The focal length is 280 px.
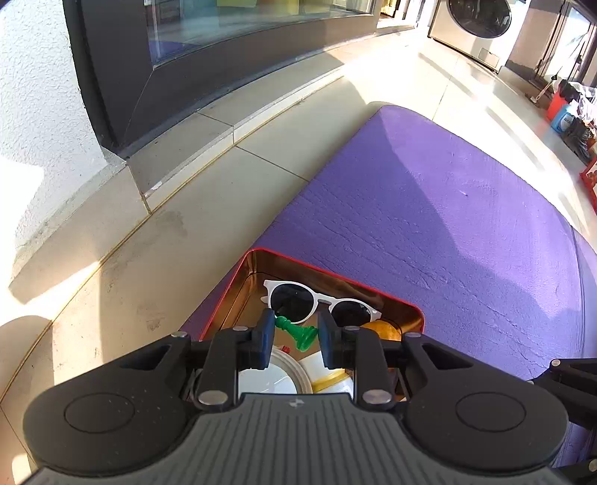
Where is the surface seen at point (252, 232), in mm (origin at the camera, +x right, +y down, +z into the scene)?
(-56, -21, 363)

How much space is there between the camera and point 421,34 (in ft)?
4.612

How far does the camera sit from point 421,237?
36.6cm

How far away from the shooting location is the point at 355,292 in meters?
0.258

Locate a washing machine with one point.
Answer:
[477,22]

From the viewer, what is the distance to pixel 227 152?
1.459ft

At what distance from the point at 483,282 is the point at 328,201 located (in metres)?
0.258

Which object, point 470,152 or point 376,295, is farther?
point 470,152

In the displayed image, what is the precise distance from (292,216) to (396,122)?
1.191 ft

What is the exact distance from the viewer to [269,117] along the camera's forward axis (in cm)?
50.0

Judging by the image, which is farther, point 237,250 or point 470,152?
point 470,152

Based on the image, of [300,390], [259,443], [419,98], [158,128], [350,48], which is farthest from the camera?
[350,48]

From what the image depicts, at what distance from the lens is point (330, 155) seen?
1.533ft

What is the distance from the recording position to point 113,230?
0.307 meters

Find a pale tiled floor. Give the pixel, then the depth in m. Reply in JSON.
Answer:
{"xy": [168, 261], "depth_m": 0.327}

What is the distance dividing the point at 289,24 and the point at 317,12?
232mm

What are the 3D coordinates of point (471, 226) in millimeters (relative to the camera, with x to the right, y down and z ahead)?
(290, -37, 392)

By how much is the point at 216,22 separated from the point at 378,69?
0.591m

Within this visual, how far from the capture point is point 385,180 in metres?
0.419
